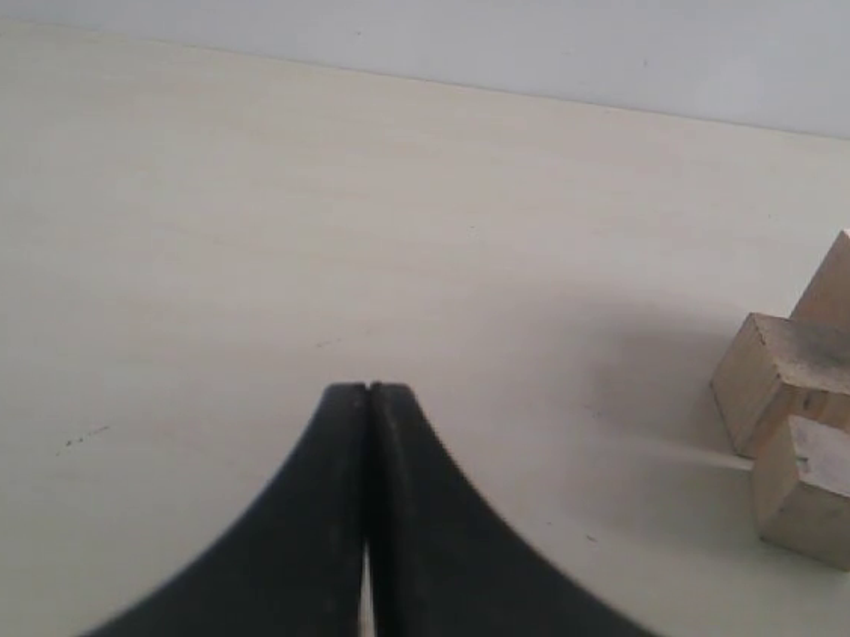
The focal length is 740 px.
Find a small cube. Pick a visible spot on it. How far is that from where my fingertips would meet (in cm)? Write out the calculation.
Where the fingertips would meet: pixel (377, 439), depth ≈ 12.0 cm
Small cube: pixel (803, 467), depth ≈ 30.1 cm
Ahead = object depth − fingertip depth = 30.1 − 12.0 = 18.1 cm
Right of the fingertips ≈ 17.3 cm
Down from the fingertips ≈ 5.9 cm
Distance = √(ahead² + right² + down²) = √(18.1² + 17.3² + 5.9²) = 25.7 cm
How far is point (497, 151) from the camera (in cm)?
58.5
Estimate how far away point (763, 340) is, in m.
0.35
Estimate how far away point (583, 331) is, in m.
0.42
